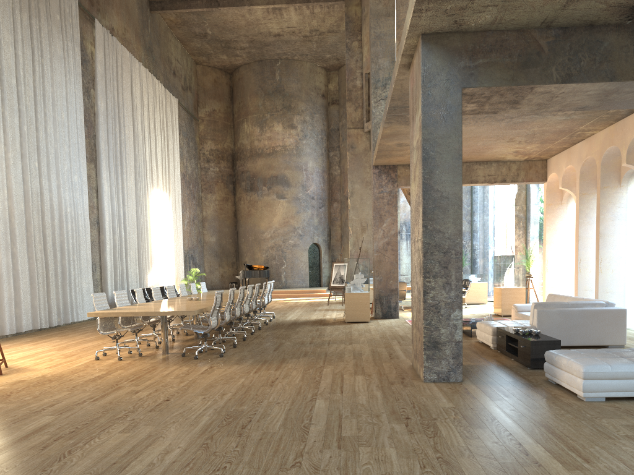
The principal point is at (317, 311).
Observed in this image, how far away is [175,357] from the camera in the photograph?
8.42 meters

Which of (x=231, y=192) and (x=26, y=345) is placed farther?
(x=231, y=192)

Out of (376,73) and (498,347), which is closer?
(498,347)

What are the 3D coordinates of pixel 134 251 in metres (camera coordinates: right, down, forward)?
(-6.15, -2.01, 18.35)

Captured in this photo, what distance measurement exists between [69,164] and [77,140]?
878mm

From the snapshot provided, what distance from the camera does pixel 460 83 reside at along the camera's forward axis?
19.5 ft

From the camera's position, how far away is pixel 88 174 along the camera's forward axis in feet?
50.8

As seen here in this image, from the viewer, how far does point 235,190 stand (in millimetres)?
28978

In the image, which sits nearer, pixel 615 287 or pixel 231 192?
pixel 615 287

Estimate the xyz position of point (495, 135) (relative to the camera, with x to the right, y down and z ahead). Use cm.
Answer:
(350, -345, 1066)

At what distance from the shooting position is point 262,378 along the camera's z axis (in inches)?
262

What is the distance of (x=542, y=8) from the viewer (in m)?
5.40

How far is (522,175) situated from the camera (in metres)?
13.4

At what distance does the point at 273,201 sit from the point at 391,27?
14.5 metres

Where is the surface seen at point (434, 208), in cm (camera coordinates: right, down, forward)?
(131, -115, 606)

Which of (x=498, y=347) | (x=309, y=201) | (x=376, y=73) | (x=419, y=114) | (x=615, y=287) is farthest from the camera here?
(x=309, y=201)

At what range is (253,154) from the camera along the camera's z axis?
89.6 ft

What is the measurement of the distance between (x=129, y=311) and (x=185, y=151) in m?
18.7

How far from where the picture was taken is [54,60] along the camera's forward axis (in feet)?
44.2

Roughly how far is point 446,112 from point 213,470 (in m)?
4.53

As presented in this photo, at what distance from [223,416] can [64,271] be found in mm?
10472

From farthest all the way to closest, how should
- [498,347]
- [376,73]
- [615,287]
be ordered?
[376,73]
[615,287]
[498,347]

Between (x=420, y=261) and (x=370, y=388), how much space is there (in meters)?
1.57
